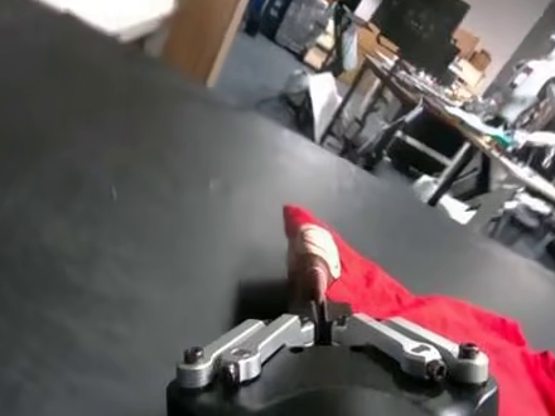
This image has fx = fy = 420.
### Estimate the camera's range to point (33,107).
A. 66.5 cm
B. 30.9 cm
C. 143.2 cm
B

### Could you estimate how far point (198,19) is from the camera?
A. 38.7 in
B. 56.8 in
A

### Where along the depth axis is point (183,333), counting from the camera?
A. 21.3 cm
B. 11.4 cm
A

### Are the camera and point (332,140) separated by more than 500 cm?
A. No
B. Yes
A

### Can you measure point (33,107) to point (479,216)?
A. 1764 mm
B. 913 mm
A

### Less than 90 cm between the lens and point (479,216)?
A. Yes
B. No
B

